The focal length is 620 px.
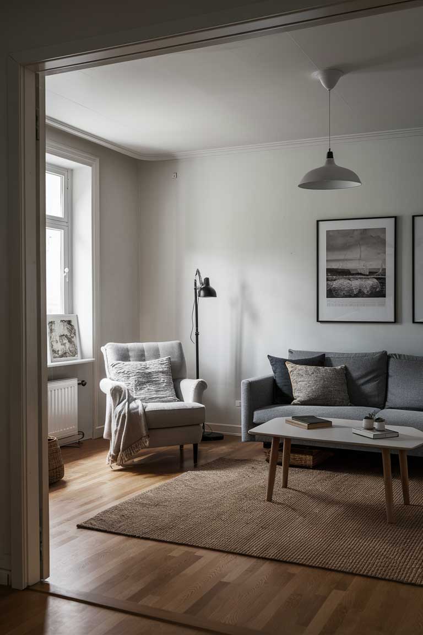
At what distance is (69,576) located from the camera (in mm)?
2803

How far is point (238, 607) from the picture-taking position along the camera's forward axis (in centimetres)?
249

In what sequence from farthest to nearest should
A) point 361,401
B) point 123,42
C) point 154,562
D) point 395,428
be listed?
point 361,401 → point 395,428 → point 154,562 → point 123,42

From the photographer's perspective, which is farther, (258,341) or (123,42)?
(258,341)

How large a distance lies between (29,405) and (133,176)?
4.17 metres

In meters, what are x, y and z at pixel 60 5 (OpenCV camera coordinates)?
(-0.63, -1.30, 2.60)

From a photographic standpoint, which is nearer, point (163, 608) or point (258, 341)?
point (163, 608)

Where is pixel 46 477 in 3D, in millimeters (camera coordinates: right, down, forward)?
(-739, 714, 2791)

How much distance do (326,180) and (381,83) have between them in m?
0.93

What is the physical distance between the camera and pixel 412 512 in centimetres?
367

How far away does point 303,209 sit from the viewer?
5.83 metres

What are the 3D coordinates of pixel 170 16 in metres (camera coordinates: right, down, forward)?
(-0.16, -1.14, 2.38)

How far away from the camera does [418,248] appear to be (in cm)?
541

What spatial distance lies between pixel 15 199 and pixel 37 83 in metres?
0.54

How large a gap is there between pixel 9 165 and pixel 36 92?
356 millimetres

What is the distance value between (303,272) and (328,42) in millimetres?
2531

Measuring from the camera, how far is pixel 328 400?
16.5 feet

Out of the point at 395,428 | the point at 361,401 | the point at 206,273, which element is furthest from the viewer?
the point at 206,273

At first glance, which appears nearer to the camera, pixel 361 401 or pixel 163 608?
pixel 163 608

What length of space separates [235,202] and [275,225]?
18.8 inches

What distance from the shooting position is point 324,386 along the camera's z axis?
5.07m

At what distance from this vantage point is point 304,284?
19.2 feet

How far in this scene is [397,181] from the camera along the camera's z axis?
5.48 metres
